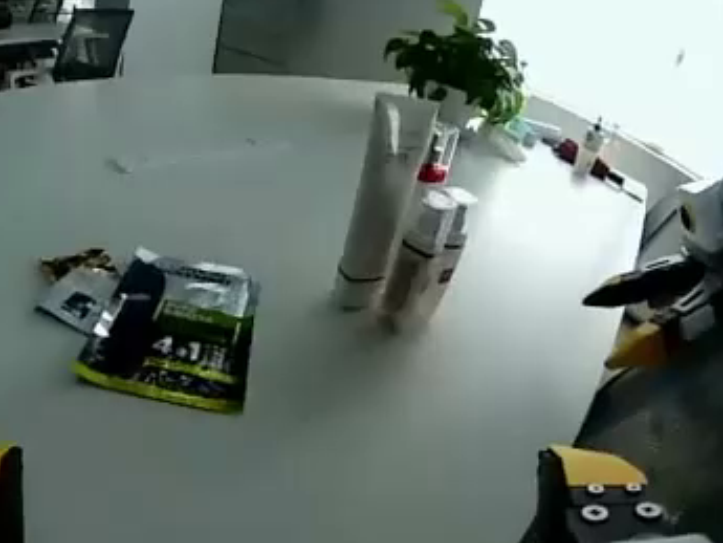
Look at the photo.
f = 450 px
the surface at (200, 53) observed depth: 272 cm
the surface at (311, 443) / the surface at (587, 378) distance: 29 cm
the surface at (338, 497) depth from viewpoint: 24 cm
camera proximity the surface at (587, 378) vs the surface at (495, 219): the surface at (587, 378)
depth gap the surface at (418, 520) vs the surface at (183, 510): 4 cm
